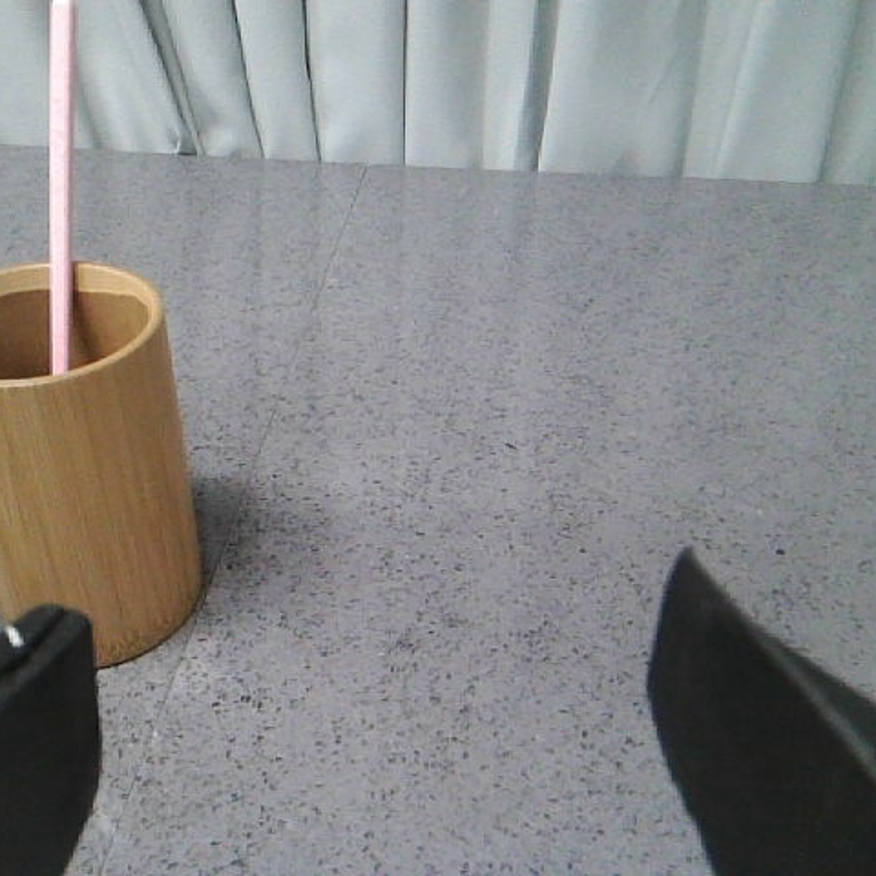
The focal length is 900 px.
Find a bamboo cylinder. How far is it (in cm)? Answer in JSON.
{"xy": [66, 464], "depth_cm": 28.4}
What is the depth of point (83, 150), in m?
0.776
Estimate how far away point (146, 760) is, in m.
0.310
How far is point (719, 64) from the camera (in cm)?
67.2
